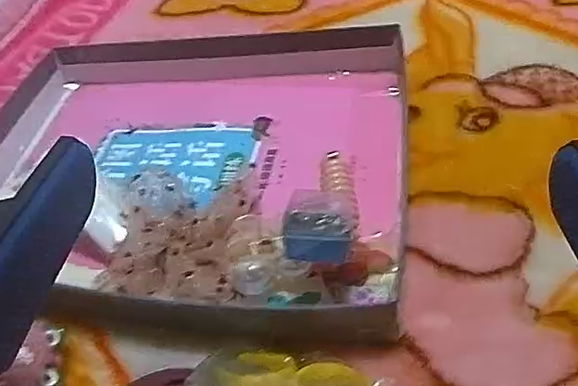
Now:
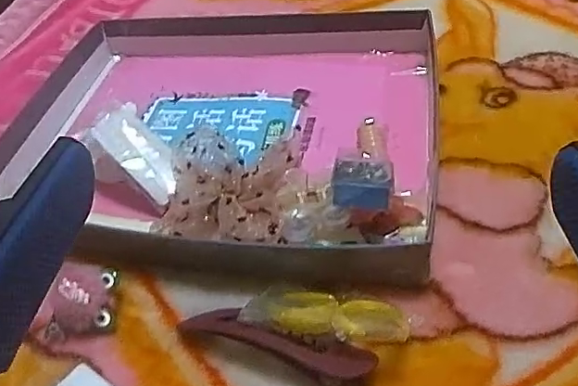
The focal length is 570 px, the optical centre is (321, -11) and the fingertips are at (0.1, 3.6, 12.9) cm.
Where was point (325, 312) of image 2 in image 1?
[279, 381]
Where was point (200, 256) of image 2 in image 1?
[146, 313]
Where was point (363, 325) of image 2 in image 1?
out of view
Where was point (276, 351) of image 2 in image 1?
out of view
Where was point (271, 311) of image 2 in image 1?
[221, 378]
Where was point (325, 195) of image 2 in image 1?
[280, 245]
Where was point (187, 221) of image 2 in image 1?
[133, 274]
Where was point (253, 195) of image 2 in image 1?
[202, 244]
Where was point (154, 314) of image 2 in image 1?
[103, 372]
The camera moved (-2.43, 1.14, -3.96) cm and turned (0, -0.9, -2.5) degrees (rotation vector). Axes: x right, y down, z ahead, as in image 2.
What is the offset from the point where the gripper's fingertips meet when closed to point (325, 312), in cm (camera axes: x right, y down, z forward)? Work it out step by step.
Match in image 1: (279, 381)
Lens distortion: too large to triangulate
Estimated depth ≈ 24.2 cm
Right of the camera ≈ 0.2 cm
Down from the camera ≈ 15.5 cm
From the fingertips = (right, down, depth) - fingertips = (0.2, 15.5, 24.2) - (0.1, 3.6, 12.9) = (0.1, 11.9, 11.3) cm
If I closed now, would that point be between the fingertips? no
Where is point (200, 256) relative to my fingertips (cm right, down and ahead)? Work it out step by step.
Match in image 1: (146, 313)
Lens distortion: too large to triangulate
Estimated depth ≈ 28.4 cm
Right of the camera ≈ -6.7 cm
Down from the camera ≈ 14.7 cm
From the fingertips = (right, down, depth) - fingertips = (-6.7, 14.7, 28.4) - (0.1, 3.6, 12.9) = (-6.8, 11.1, 15.5) cm
If I closed now, would that point be between the fingertips? no
